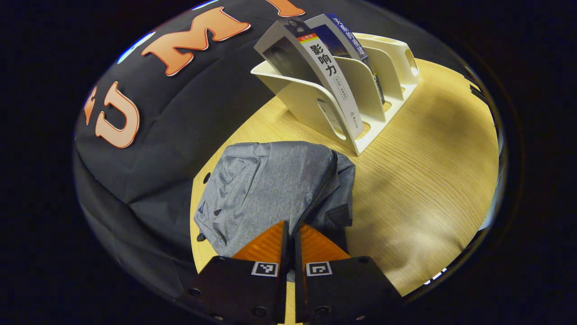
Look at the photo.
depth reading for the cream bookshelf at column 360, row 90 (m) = 0.189
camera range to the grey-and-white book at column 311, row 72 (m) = 0.161
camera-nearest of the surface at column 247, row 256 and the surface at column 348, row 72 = surface at column 247, row 256
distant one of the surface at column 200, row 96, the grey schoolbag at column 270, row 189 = surface at column 200, row 96
